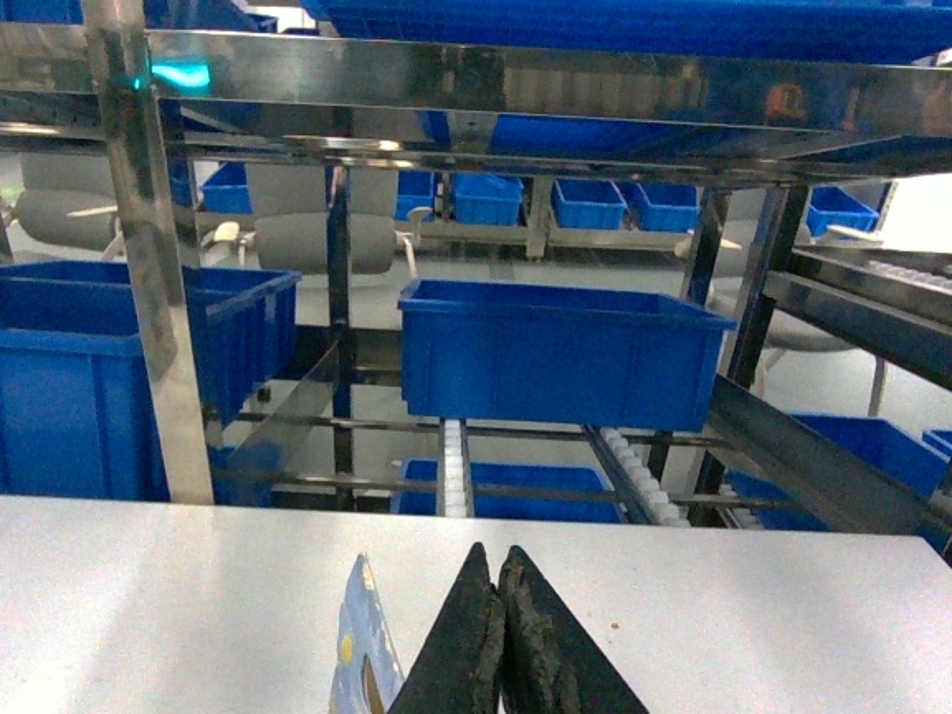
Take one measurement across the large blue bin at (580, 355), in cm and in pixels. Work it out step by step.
Physical size ~ 44.1 cm
Endpoints: (403, 346), (716, 363)
Size in pixels = sqrt((716 - 403)**2 + (363 - 346)**2) = 313 px
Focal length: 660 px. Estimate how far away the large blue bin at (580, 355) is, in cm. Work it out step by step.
Distance from the camera = focal length * physical size / size in pixels = 660 * 44.1 / 313 = 93.0 cm
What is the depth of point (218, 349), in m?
0.811
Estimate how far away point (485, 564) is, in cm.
9.1
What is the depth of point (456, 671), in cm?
7.1
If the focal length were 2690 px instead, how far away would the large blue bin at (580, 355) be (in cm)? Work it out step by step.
Distance from the camera = focal length * physical size / size in pixels = 2690 * 44.1 / 313 = 379.0 cm
